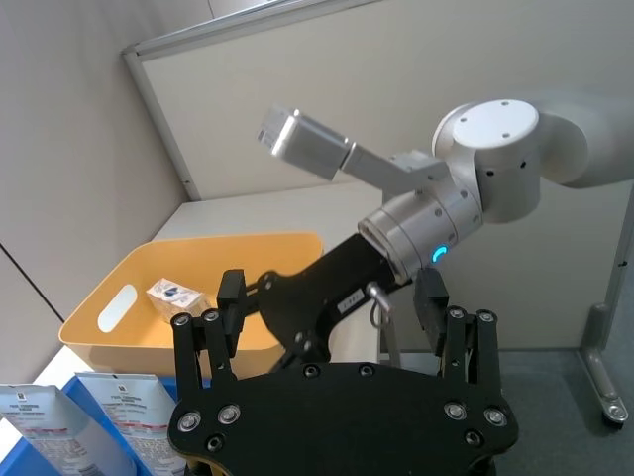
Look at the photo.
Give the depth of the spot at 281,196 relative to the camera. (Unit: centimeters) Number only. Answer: 86.3
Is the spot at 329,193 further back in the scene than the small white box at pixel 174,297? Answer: yes
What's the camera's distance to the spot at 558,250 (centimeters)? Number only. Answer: 84.5
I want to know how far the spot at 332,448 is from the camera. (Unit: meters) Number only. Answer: 0.103
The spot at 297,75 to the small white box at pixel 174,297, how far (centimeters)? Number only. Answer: 46.0
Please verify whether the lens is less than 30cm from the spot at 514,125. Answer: yes
